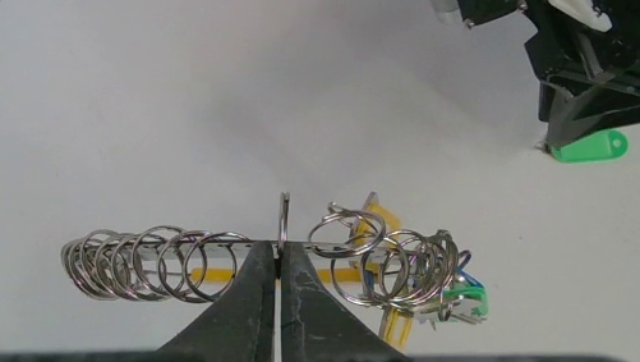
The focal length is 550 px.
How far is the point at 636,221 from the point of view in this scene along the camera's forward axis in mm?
369

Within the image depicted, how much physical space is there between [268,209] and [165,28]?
0.735 ft

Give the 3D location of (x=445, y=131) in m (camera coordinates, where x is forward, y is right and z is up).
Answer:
(0.424, 0.094, 0.038)

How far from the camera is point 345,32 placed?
47.9 centimetres

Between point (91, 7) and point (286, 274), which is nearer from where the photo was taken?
point (286, 274)

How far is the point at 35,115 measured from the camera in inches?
20.82

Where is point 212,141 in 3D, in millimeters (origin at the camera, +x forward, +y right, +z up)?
(469, -93, 34)

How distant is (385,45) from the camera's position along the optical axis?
0.46 m

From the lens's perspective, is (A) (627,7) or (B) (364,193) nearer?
(A) (627,7)

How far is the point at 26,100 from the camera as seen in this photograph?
0.54 meters

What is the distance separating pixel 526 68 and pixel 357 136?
137mm

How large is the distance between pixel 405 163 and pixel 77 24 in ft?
1.24

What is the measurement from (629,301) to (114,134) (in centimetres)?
42.5

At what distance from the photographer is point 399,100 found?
44.2 cm

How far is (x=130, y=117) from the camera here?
50.0 cm

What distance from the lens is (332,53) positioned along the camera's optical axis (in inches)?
18.63

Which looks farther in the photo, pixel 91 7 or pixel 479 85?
pixel 91 7

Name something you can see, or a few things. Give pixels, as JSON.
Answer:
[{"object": "yellow-orange band", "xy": [377, 218]}, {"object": "small blue key", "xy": [472, 280]}, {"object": "keyring", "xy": [150, 262]}]
